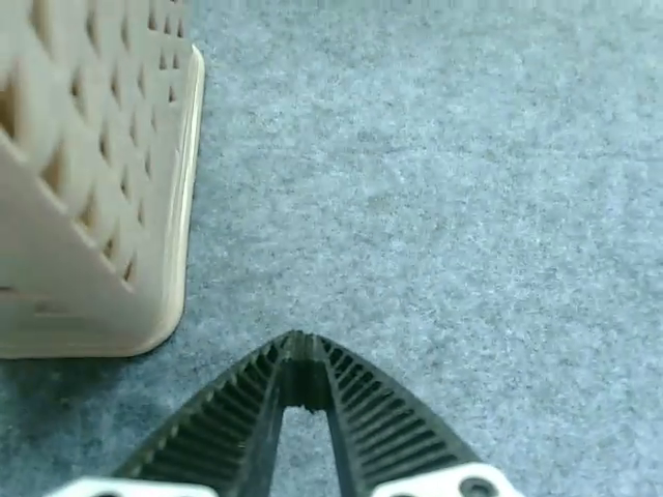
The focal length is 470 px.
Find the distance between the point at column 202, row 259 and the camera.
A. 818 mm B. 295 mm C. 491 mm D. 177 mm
D
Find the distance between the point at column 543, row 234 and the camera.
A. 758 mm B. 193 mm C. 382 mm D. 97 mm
B
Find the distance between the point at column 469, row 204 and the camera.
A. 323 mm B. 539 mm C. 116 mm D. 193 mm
D
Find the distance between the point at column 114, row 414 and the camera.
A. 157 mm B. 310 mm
A
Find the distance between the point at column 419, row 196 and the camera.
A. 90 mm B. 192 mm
B
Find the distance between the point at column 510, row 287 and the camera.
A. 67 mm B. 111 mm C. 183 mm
C
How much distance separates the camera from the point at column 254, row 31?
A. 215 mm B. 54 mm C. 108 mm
A
